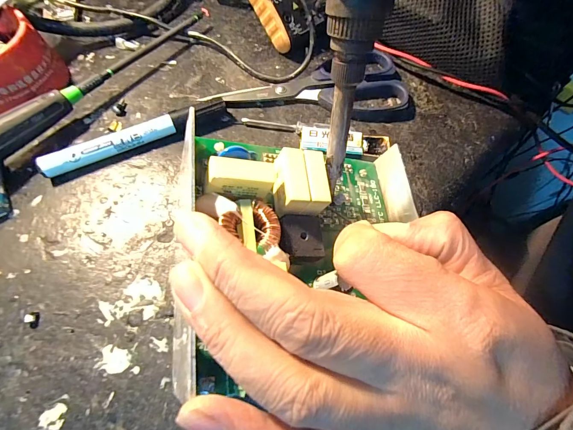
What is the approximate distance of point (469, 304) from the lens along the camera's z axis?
9.2cm

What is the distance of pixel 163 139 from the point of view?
24.5 centimetres

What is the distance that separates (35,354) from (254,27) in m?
0.328

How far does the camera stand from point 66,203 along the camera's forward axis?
219mm

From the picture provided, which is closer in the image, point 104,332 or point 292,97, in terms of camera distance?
point 104,332

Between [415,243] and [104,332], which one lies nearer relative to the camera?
[415,243]

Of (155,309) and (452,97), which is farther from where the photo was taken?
(452,97)

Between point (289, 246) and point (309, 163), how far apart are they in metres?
0.039

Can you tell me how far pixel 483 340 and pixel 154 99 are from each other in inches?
11.24

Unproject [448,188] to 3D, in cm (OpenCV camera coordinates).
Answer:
(12.9, -2.1, 24.6)

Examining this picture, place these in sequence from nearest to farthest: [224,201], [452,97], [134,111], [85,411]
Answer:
[224,201]
[85,411]
[134,111]
[452,97]

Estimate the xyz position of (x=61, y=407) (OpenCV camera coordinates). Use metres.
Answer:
(-0.119, 0.102, 0.164)

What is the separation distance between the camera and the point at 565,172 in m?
0.671

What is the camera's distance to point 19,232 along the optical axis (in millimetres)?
207

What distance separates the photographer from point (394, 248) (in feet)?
0.326

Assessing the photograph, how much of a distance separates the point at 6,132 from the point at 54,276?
108mm

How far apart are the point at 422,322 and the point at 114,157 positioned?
23.5cm

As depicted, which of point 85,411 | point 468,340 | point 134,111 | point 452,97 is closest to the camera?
point 468,340

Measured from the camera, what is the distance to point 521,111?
0.281 metres

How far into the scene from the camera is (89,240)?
8.12 inches

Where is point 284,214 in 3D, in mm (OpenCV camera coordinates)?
(-1, 0, 137)

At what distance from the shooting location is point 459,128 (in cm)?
27.1
